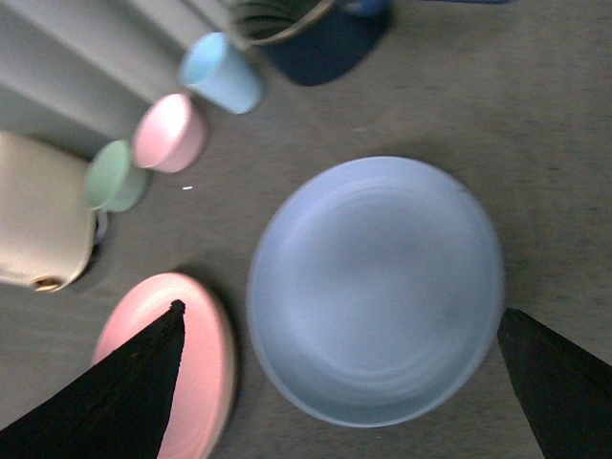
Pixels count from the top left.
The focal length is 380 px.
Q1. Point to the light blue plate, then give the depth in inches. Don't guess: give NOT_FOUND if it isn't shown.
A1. (x=374, y=287), 12.9 inches

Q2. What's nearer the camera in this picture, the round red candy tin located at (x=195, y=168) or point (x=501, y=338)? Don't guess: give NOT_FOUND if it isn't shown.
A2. NOT_FOUND

